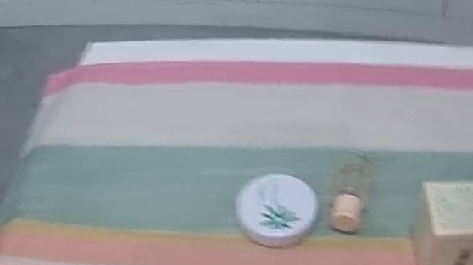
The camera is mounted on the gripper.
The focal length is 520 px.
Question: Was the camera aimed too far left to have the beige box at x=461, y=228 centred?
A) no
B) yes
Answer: B

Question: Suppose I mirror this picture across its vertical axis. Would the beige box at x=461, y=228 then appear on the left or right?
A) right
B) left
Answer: B

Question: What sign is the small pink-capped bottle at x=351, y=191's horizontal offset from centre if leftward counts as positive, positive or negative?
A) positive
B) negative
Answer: B

